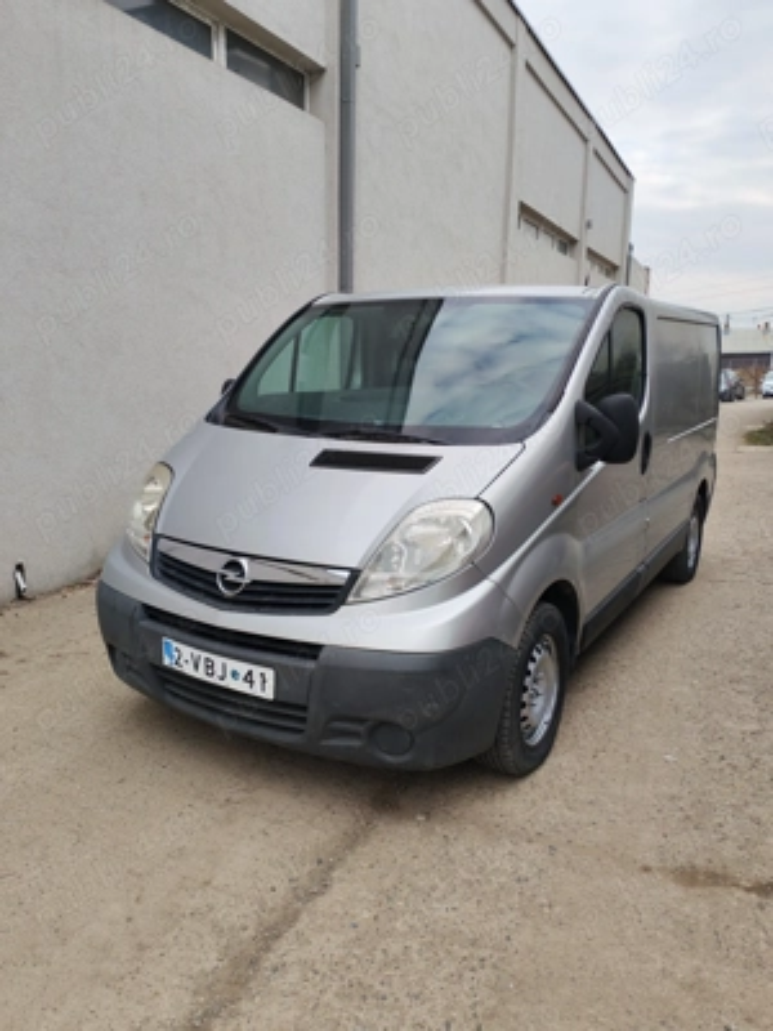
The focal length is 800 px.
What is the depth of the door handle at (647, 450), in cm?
401.4
